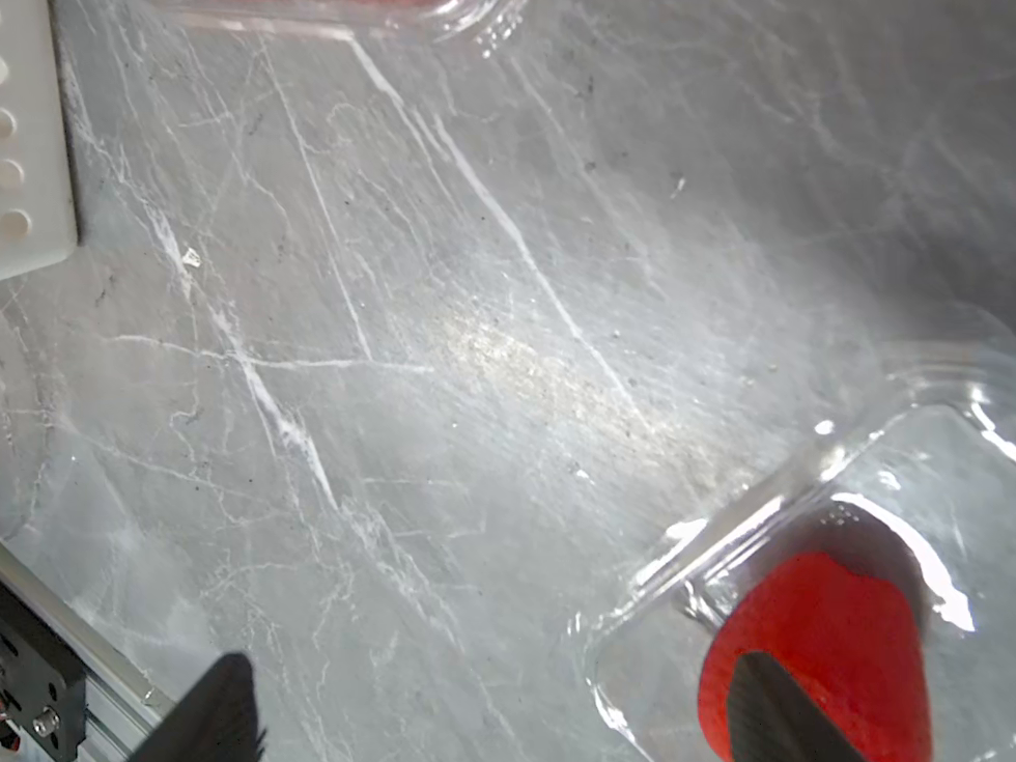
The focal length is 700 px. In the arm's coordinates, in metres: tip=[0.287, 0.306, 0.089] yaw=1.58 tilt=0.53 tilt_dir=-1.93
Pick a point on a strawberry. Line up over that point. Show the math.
Strawberry: at (828, 617)
Where the gripper would land: (657, 448)
Gap right in the picture ≈ 0.039 m
Gap up in the picture ≈ -0.012 m
Picture right, in the arm's axes = (cos(yaw), sin(yaw)) = (cos(1.58), sin(1.58)) = (-0.009, 1.000)
Picture up, in the arm's axes = (-sin(yaw), cos(yaw)) = (-1.000, -0.009)
Move = gap right × picture right + gap up × picture up = 0.039 × (-0.009, 1.000) + (-0.012) × (-1.000, -0.009) = (0.012, 0.039) m
Goal = tip + move = (0.287, 0.306) + (0.012, 0.039) = (0.299, 0.345) m
Length of the move = √(0.012² + 0.039²) = 0.041 m
Lined up to begin with (within 0.02 m)? 0.041 ≥ 0.02, so no
